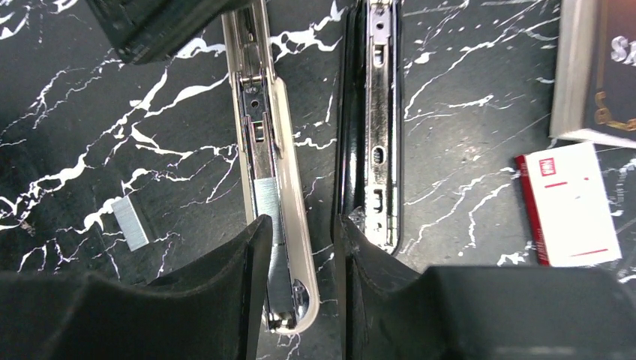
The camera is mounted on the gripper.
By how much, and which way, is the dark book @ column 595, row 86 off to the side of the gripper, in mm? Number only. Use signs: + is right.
158

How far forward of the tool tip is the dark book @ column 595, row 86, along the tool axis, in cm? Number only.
6.7

